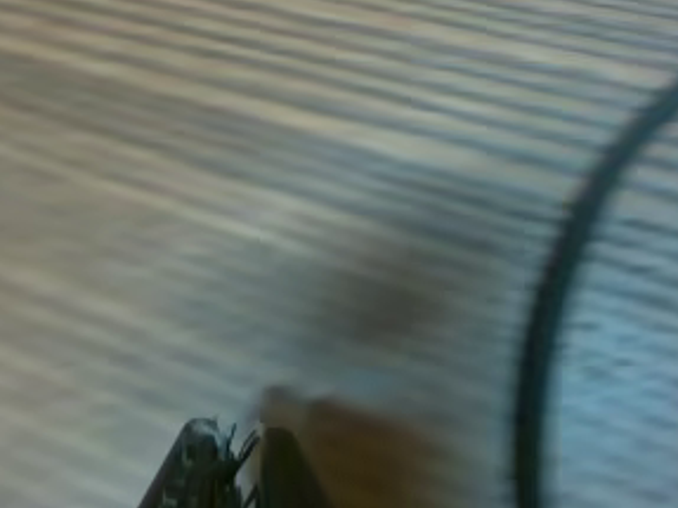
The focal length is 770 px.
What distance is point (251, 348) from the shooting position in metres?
0.124

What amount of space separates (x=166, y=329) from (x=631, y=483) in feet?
0.238

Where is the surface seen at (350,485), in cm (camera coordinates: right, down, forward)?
(0.1, 3.4, 11.9)

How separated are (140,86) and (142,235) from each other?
1.09 inches

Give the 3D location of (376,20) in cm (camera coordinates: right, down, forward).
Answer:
(0.6, -4.1, 13.3)

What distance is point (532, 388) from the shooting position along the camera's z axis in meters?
0.119

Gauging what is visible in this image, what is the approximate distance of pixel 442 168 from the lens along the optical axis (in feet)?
0.416

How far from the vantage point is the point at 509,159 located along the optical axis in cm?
12.6

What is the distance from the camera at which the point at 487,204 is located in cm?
12.5

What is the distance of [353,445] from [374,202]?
0.038 metres

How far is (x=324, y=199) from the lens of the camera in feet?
0.418

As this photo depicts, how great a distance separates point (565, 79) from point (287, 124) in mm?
46

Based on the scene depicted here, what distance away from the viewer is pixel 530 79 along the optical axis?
0.129 m

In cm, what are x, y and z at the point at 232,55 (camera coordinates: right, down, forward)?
(-1.9, -3.6, 13.4)

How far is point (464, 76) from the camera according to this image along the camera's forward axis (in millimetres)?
130

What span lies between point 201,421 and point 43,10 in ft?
0.272

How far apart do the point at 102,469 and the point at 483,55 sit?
0.092 metres

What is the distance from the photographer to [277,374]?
4.83 inches
